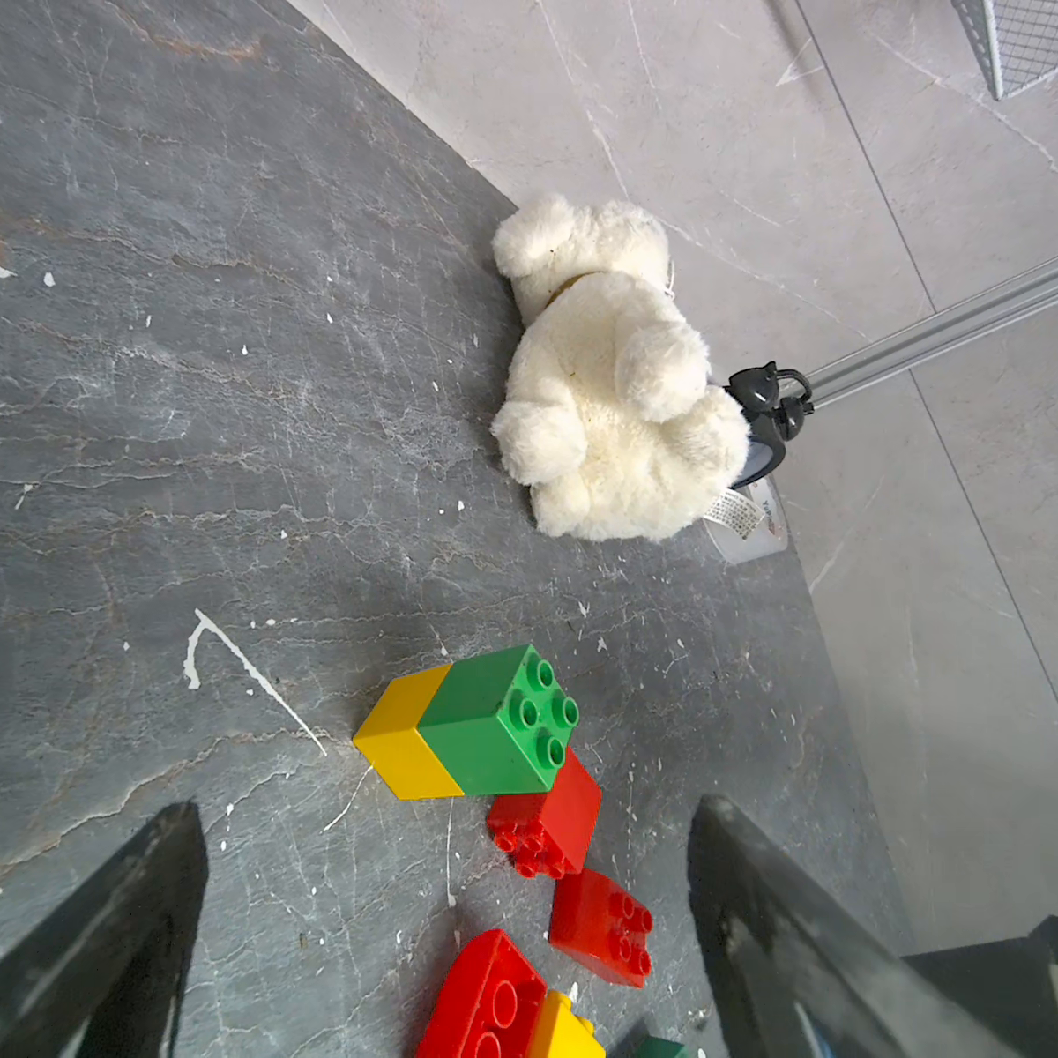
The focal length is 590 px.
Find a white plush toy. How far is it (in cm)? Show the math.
Location: (621, 435)
Edges: (523, 208), (665, 537)
Size in the image = sqrt((665 - 523)^2 + (537 - 208)^2) = 358 px
Real size: about 22.6 cm
Depth = focal length * real size / size in the image = 590 * 22.6 / 358 = 37.2 cm
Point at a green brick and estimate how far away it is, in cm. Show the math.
Location: (497, 721)
Edges: (459, 661), (547, 790)
Size in the image = sqrt((547 - 459)^2 + (790 - 661)^2) = 156 px
Real size: about 5.1 cm
Depth = focal length * real size / size in the image = 590 * 5.1 / 156 = 19.3 cm
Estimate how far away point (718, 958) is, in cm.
8.7
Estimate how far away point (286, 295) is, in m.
0.289
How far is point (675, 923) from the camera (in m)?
0.336
